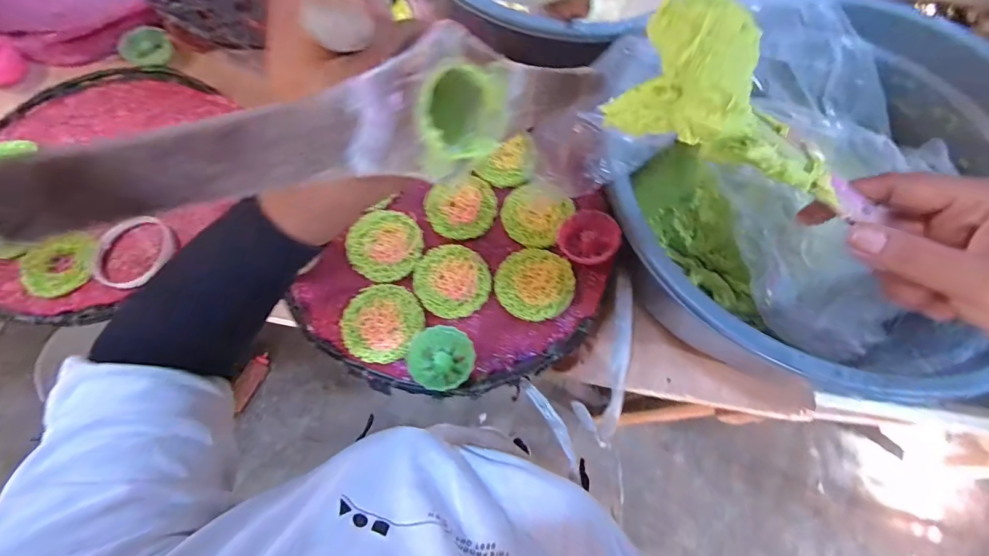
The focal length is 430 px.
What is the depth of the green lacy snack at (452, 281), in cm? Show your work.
Opposite edges: (412, 281), (492, 281)
Physical span ≈ 8.5 cm
Apparent span = 492 − 412 = 80 px
Distance = focal length × physical span / apparent span = 430 × 8.5 / 80 = 45.7 cm
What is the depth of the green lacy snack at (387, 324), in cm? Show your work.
Opposite edges: (339, 324), (425, 324)
Physical span ≈ 8.8 cm
Apparent span = 425 − 339 = 86 px
Distance = focal length × physical span / apparent span = 430 × 8.8 / 86 = 44.0 cm
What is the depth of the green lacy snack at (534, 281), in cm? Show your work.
Opposite edges: (493, 285), (576, 285)
Physical span ≈ 8.8 cm
Apparent span = 576 − 493 = 83 px
Distance = focal length × physical span / apparent span = 430 × 8.8 / 83 = 45.6 cm
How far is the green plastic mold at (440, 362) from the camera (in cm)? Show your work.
Opposite edges: (405, 357), (476, 357)
Physical span ≈ 6.9 cm
Apparent span = 476 − 405 = 71 px
Distance = focal length × physical span / apparent span = 430 × 6.9 / 71 = 41.8 cm
